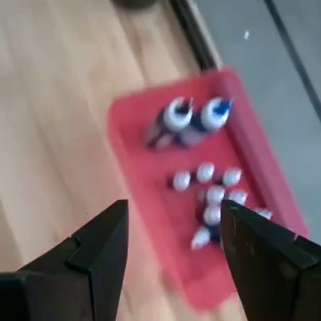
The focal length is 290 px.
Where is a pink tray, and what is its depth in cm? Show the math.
Location: (252, 178)
Opposite edges: (141, 214), (274, 154)
Size in pixels = sqrt((274 - 141)^2 + (214 - 154)^2) = 146 px
Real size ≈ 19.0 cm
Distance from the camera = focal length * real size / size in pixels = 290 * 19.0 / 146 = 37.7 cm
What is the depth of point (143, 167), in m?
0.385
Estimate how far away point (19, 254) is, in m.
0.318
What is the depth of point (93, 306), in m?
0.062
